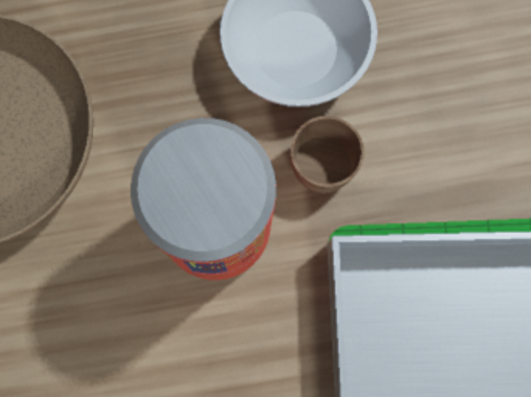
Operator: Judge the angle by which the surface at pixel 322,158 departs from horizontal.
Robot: 0°
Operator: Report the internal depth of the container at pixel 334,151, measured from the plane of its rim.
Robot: 3 centimetres
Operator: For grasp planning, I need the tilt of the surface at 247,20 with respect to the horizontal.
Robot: 51°
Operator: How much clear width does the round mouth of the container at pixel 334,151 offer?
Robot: 4 centimetres
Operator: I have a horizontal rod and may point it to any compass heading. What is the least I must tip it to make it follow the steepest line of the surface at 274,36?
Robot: 0°
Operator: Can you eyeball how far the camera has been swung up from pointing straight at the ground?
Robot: 10°
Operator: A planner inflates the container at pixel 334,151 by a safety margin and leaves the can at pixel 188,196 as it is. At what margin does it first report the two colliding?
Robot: 2 centimetres
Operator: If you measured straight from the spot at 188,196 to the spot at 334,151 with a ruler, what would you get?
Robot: 15 centimetres
